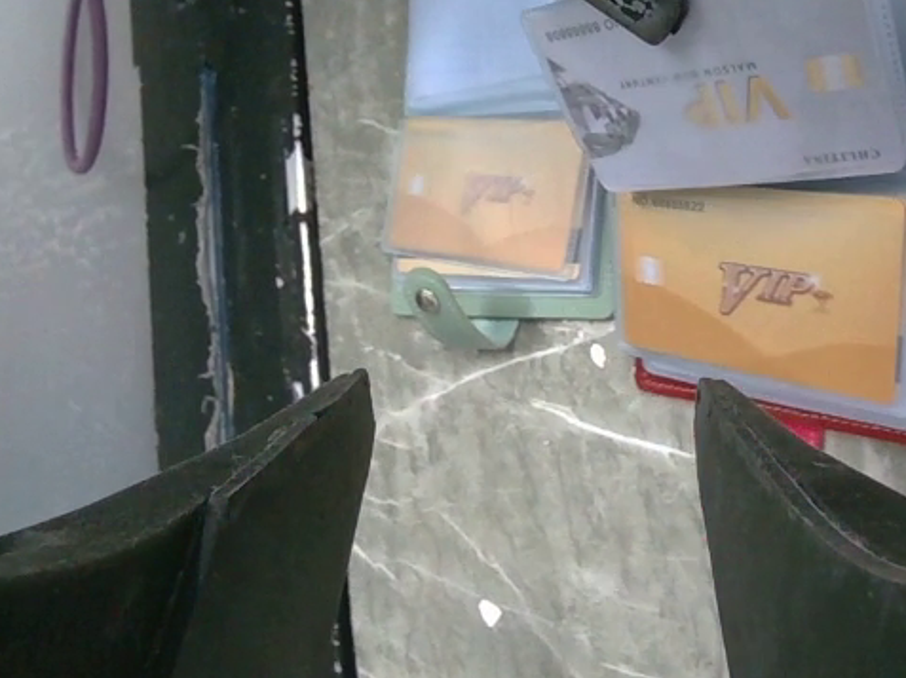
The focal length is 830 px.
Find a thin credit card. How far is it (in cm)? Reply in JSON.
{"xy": [760, 274], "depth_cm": 23.9}
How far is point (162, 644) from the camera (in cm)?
7.2
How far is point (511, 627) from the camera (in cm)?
30.3
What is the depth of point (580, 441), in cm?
29.5
